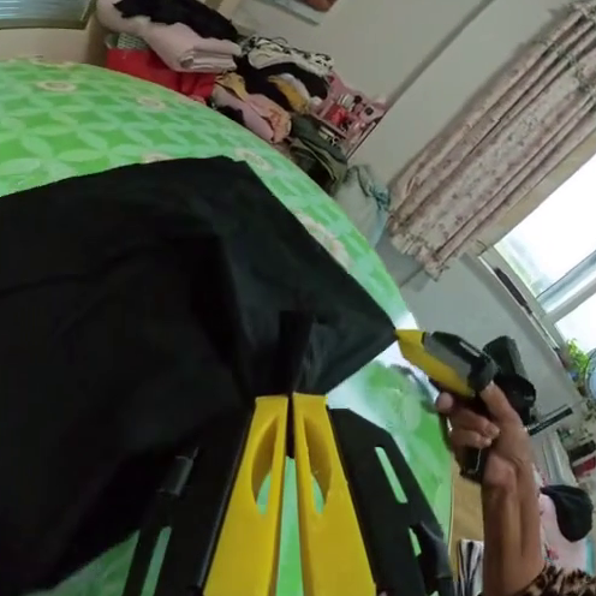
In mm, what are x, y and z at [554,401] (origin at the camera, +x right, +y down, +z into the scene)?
(2359, 756, 2483)

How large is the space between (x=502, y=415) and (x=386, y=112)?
7.168 ft

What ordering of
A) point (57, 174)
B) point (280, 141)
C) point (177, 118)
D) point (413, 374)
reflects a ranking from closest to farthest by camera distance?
1. point (57, 174)
2. point (413, 374)
3. point (177, 118)
4. point (280, 141)

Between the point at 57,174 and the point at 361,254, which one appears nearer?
the point at 57,174

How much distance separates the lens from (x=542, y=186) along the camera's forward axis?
1939mm

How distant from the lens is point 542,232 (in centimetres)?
244.7

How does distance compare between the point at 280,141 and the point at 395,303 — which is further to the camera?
the point at 280,141

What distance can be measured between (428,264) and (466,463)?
2.033 metres

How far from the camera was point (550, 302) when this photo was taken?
262.4 centimetres

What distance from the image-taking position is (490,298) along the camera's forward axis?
7.804 feet

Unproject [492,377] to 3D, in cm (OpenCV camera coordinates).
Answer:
(26.0, 9.1, 40.3)

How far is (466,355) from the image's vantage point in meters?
0.413

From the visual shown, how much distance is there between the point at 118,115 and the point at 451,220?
1998 mm

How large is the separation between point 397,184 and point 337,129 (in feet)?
1.737

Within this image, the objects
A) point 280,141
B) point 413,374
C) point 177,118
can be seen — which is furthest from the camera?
point 280,141

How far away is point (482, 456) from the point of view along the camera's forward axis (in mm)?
373

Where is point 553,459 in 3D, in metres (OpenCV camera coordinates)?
(2.186, 1.156, 2.140)

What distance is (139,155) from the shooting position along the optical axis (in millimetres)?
458

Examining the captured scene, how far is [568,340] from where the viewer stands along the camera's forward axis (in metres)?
2.525

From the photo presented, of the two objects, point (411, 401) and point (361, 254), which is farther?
point (361, 254)

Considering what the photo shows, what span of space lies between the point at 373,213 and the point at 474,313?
1.147 meters

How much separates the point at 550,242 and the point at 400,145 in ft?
5.098

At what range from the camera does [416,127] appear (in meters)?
2.036
